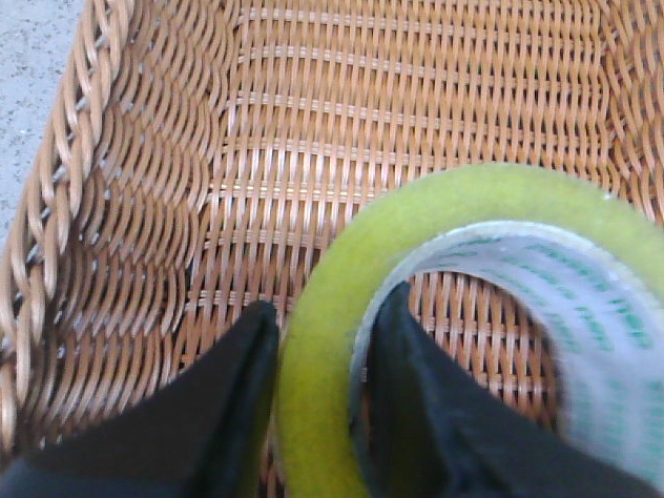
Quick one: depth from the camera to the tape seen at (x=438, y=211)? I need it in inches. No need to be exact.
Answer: 5 in
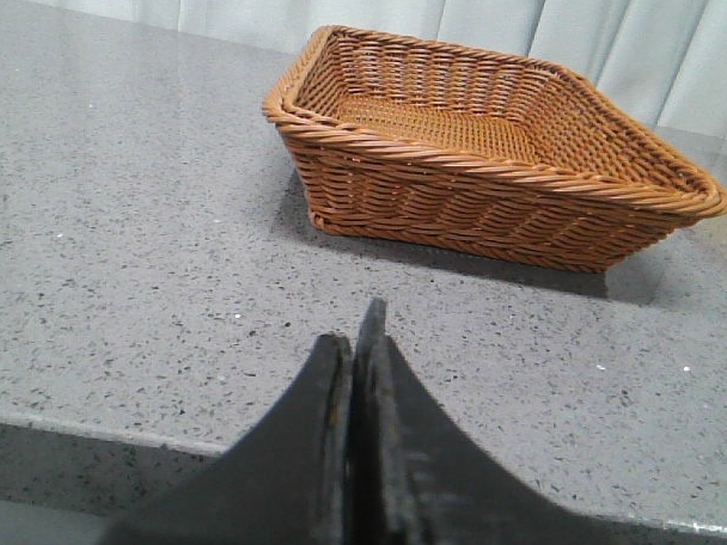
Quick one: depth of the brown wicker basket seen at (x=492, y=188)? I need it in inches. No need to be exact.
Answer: 11 in
